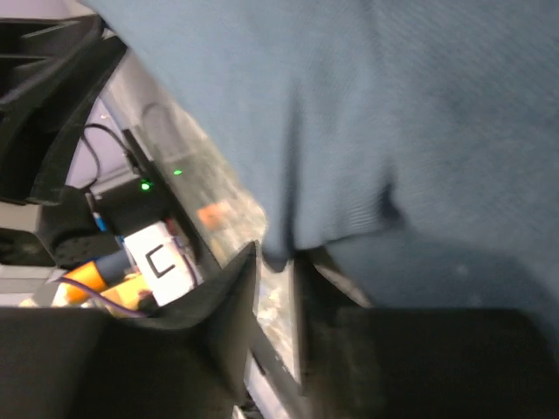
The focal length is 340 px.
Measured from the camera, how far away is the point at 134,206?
15.57 inches

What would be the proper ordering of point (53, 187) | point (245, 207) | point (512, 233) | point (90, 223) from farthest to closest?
point (90, 223) > point (53, 187) > point (245, 207) > point (512, 233)

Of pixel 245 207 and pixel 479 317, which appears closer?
pixel 479 317

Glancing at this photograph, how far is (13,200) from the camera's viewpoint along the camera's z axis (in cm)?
21.9

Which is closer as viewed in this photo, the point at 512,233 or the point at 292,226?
the point at 512,233

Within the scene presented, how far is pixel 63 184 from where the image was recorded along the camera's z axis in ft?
0.78

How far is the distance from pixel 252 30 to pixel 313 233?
2.39 inches

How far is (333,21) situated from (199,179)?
203mm

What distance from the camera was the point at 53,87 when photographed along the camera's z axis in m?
0.21

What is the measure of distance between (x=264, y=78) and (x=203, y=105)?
0.156ft

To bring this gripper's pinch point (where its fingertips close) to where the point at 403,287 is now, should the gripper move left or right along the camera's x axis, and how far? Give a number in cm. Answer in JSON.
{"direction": "right", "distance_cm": 3.6}

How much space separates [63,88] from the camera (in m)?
0.22

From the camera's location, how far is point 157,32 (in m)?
0.14

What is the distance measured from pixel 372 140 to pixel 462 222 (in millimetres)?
25

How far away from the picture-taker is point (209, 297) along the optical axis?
0.09 m

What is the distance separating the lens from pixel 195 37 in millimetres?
117

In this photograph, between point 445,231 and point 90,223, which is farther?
point 90,223

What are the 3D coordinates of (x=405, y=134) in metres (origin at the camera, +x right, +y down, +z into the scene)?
(0.024, -0.014, 0.068)

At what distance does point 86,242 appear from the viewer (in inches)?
14.38

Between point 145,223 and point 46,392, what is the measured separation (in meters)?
0.41

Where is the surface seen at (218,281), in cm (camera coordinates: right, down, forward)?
(-2.0, 2.1, 10.0)

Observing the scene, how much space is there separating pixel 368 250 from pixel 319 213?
0.02 m

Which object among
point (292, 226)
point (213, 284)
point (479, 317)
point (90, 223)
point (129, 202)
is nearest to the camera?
point (479, 317)

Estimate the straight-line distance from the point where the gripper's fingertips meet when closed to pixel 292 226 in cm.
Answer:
2.9

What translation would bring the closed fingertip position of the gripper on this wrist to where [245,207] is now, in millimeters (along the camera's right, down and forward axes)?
(-17, -19, 40)

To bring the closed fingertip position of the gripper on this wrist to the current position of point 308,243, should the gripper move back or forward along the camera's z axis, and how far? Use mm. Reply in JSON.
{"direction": "back", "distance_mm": 34}

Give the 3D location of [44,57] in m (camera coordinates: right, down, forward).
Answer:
(-0.139, -0.086, 0.194)
